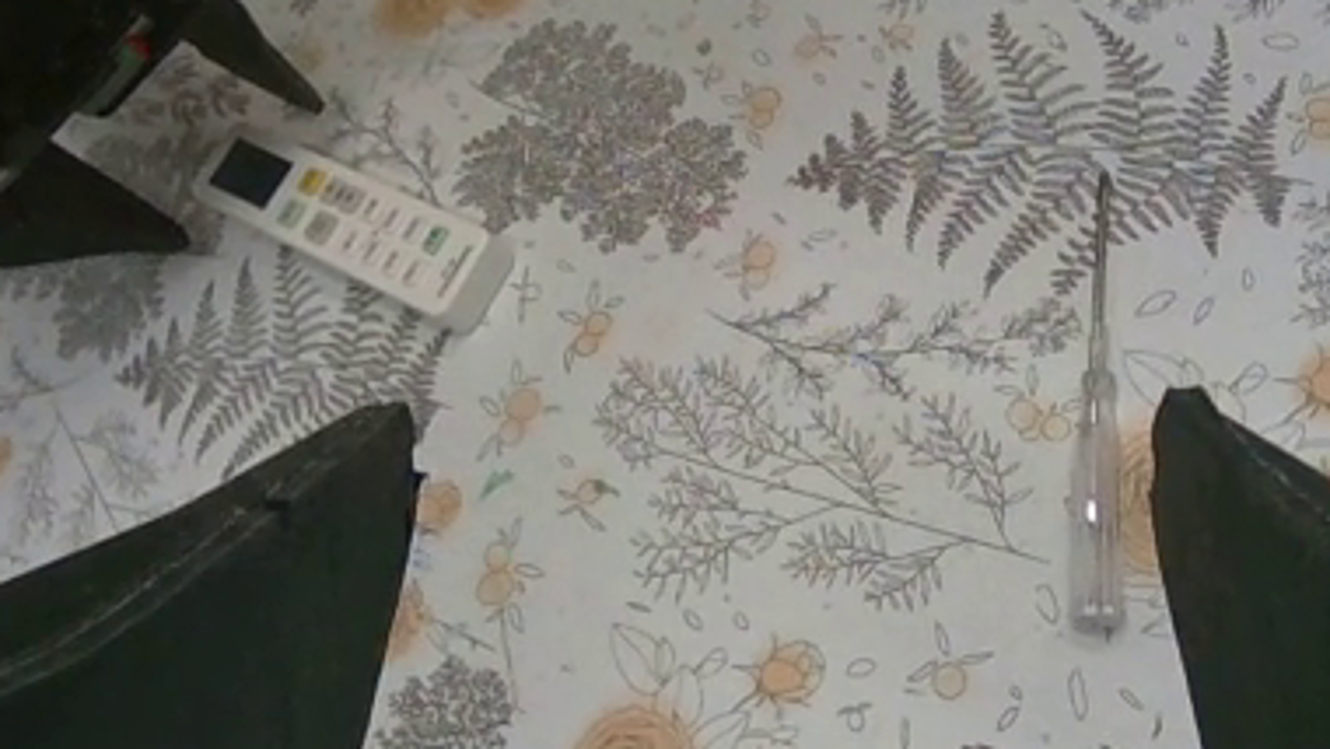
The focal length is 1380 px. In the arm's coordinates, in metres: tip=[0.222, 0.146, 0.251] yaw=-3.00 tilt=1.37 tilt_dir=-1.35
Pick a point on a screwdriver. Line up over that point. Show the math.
Screwdriver: pixel (1093, 505)
Spot straight below the gripper: (1144, 741)
Error right in the image ≈ -0.006 m
Error up in the image ≈ 0.060 m
Image right, in the arm's axes = (cos(yaw), sin(yaw)) = (cos(-3.00), sin(-3.00)) = (-0.990, -0.141)
Image up, in the arm's axes = (-sin(yaw), cos(yaw)) = (0.141, -0.990)
Move = error right * image right + error up * image up = -0.006 * (-0.990, -0.141) + 0.060 * (0.141, -0.990) = (0.014, -0.059) m
Target = tip + move = (0.222, 0.146) + (0.014, -0.059) = (0.236, 0.087) m
Length of the move = sqrt(0.014^2 + (-0.059)^2) = 0.061 m
Already lined up (within 0.02 m)? 0.061 >= 0.02, so no
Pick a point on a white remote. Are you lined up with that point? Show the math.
White remote: pixel (425, 257)
Spot straight below the gripper: (1144, 741)
Error right in the image ≈ -0.223 m
Error up in the image ≈ 0.168 m
Image right, in the arm's axes = (cos(yaw), sin(yaw)) = (cos(-3.00), sin(-3.00)) = (-0.990, -0.141)
Image up, in the arm's axes = (-sin(yaw), cos(yaw)) = (0.141, -0.990)
Move = error right * image right + error up * image up = -0.223 * (-0.990, -0.141) + 0.168 * (0.141, -0.990) = (0.244, -0.135) m
Target = tip + move = (0.222, 0.146) + (0.244, -0.135) = (0.466, 0.011) m
Length of the move = sqrt(0.244^2 + (-0.135)^2) = 0.279 m
Lined up (within 0.02 m)? 0.279 >= 0.02, so no
